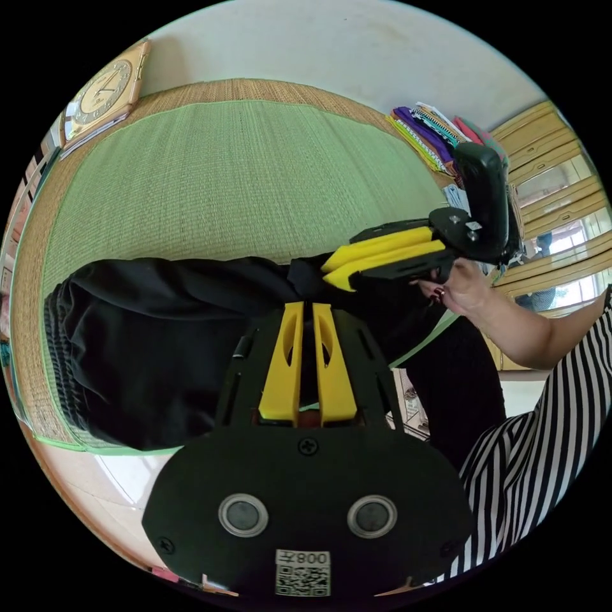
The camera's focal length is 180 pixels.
Taking depth into account, the surface at (349,178) and the surface at (254,204) are 10.0 in apart.
The estimated depth of the surface at (237,230) from the camera is 10.0 in.
The camera sees the surface at (254,204) at a depth of 10.6 in.
Measured from the camera, the surface at (220,221) is 9.7 in away.
